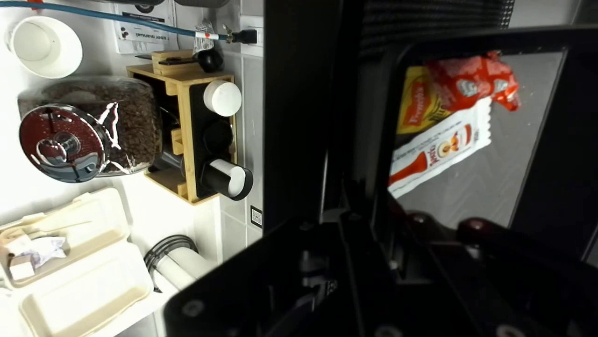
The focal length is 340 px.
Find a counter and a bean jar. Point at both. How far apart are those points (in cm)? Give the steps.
Counter: pixel (175, 208), depth ≈ 89.6 cm
Bean jar: pixel (117, 136), depth ≈ 55.8 cm
Difference in the image plane ≈ 15.8 cm
Depth difference = 89.6 − 55.8 = 33.8 cm
Total distance = √(difference in the image plane² + depth difference²) = √(15.8² + 33.8²) = 37.3 cm
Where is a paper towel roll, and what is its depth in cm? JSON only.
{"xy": [187, 267], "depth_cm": 82.8}
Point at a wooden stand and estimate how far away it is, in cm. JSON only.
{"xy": [187, 136], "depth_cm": 64.9}
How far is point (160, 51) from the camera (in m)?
0.632
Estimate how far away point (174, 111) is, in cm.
64.8
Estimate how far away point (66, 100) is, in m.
0.521
